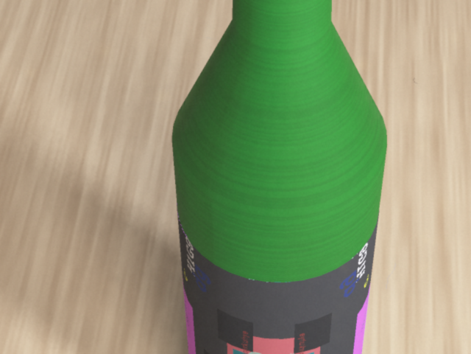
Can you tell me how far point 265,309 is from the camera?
1.418 feet

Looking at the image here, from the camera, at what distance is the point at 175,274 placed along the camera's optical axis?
0.608 metres

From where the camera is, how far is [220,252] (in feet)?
1.368

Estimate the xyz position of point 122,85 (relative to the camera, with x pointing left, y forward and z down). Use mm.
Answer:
(67, 698, -54)

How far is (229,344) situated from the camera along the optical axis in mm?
458

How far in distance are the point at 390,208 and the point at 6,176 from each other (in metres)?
0.211

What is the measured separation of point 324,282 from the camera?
0.425 metres

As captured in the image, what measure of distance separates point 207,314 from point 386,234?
7.58 inches

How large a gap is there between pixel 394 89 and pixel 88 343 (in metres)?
0.240

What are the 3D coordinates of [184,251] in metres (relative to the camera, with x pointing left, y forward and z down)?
(0.019, 0.445, 0.028)

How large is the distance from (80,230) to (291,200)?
0.259 metres

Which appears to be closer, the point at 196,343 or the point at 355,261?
the point at 355,261

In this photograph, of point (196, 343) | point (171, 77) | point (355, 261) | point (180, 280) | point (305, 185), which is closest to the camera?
point (305, 185)

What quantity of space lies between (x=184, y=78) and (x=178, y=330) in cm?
17.8

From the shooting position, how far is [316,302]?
1.420 ft

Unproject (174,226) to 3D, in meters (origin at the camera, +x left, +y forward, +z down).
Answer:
(0.033, 0.628, 0.026)

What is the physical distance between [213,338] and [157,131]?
9.09 inches

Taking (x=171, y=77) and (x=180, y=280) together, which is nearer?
(x=180, y=280)

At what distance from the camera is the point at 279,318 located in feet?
1.431

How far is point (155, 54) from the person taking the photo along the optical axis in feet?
2.348

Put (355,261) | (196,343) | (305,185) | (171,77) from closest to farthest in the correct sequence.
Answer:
(305,185) < (355,261) < (196,343) < (171,77)

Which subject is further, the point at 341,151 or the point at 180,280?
the point at 180,280

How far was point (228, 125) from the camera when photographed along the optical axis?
15.12 inches
